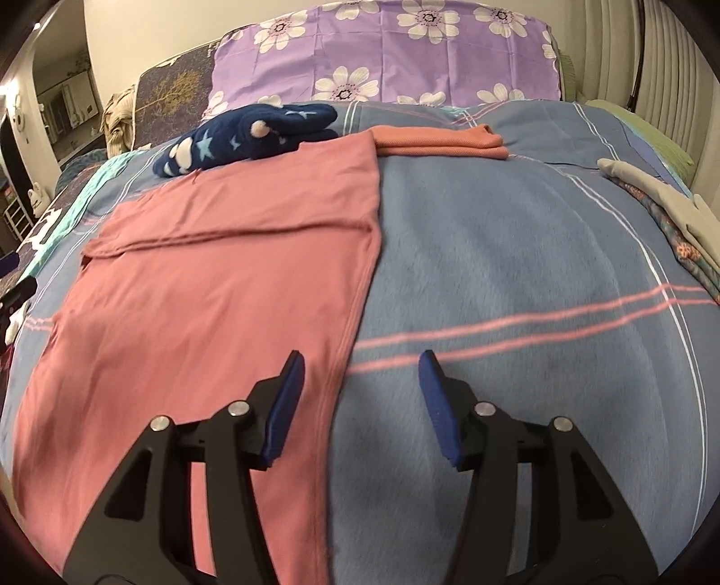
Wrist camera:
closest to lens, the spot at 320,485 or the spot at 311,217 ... The spot at 320,485
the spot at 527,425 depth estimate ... 2.7 in
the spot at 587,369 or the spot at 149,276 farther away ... The spot at 149,276
